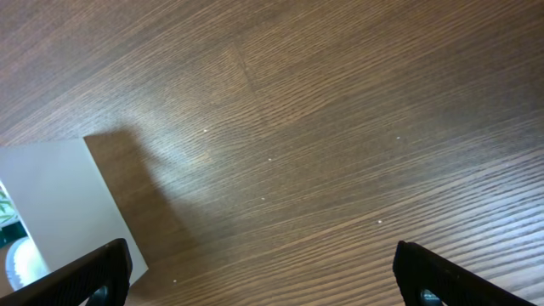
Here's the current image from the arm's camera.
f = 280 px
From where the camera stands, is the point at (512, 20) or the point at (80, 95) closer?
the point at (512, 20)
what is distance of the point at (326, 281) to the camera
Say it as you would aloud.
thirty-one centimetres
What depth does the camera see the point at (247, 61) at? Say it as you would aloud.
twenty-nine centimetres
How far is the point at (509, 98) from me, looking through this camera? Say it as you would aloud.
twenty-five centimetres
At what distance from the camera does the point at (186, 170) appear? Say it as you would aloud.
thirty-two centimetres
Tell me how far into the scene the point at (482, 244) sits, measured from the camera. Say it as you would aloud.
twenty-seven centimetres
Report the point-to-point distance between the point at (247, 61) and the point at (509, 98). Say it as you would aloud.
twenty-five centimetres
